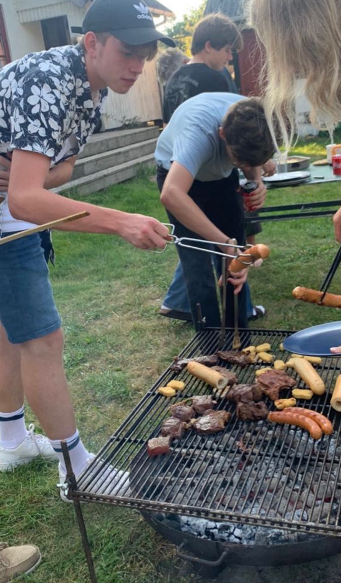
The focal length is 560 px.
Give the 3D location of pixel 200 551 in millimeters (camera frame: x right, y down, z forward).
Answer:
(109, 945, 2060)

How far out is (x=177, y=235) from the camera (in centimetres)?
358

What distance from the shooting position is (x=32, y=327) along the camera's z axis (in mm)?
2312

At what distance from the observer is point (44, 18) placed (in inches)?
381

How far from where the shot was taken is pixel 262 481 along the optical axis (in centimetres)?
197

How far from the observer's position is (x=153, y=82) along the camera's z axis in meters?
14.5

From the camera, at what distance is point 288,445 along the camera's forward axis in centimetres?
220

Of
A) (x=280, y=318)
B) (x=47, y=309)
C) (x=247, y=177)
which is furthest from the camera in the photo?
(x=280, y=318)

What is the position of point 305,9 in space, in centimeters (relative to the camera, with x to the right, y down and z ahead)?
(35, -73, 141)

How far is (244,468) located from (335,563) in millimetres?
533

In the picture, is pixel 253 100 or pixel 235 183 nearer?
pixel 253 100

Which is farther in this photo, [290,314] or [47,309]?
[290,314]

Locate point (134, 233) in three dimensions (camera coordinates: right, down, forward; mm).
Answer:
(-128, -205, 1973)

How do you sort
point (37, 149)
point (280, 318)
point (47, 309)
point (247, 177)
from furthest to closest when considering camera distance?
1. point (280, 318)
2. point (247, 177)
3. point (47, 309)
4. point (37, 149)

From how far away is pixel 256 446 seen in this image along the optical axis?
7.34 ft

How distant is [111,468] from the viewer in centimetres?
217

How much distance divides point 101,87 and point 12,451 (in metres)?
1.86

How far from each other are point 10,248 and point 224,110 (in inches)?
64.7

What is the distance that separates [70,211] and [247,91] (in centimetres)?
1318

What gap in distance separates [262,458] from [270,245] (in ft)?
14.7

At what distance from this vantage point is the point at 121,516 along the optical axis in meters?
2.54

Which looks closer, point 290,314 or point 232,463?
point 232,463

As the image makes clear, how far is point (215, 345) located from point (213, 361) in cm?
25
